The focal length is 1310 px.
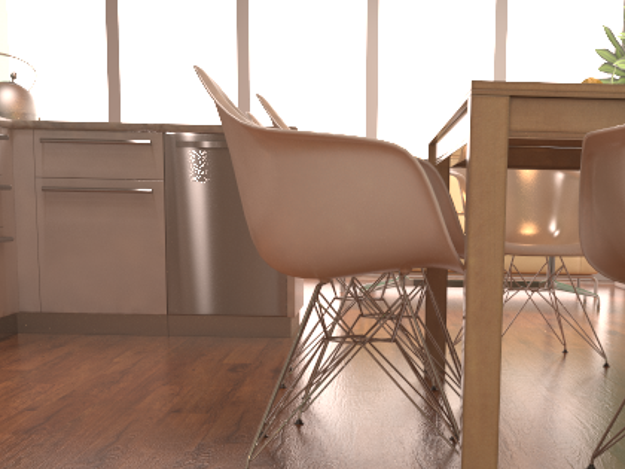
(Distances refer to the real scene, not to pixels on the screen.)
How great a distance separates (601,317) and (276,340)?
2.30m

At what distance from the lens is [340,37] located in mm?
10915

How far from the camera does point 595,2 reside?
35.5 ft

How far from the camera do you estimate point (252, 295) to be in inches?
230

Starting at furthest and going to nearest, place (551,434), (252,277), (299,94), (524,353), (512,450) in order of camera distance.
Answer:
(299,94) → (252,277) → (524,353) → (551,434) → (512,450)

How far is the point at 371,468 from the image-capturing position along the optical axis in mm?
2872

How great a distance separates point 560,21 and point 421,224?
27.6ft

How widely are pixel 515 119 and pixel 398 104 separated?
8291 millimetres

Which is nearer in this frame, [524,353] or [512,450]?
[512,450]

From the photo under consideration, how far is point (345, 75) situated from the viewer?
10918 millimetres

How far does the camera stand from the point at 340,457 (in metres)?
3.00

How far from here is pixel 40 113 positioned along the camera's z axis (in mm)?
11032

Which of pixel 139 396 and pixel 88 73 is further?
pixel 88 73

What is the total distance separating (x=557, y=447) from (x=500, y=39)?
8.01 m

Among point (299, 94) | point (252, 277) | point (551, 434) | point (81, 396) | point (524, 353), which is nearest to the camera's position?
point (551, 434)

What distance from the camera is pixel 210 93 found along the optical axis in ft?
9.39

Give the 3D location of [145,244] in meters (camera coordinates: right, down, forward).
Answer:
(-0.72, 0.05, 5.86)

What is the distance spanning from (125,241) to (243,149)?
3078 mm

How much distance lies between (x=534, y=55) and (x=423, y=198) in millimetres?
8364

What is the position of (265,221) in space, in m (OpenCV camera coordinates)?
(-0.10, -0.02, 2.85)

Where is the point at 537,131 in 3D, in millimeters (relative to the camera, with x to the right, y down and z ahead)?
(446, -201, 2652)

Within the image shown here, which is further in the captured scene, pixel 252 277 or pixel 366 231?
pixel 252 277

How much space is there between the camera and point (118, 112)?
1100 centimetres
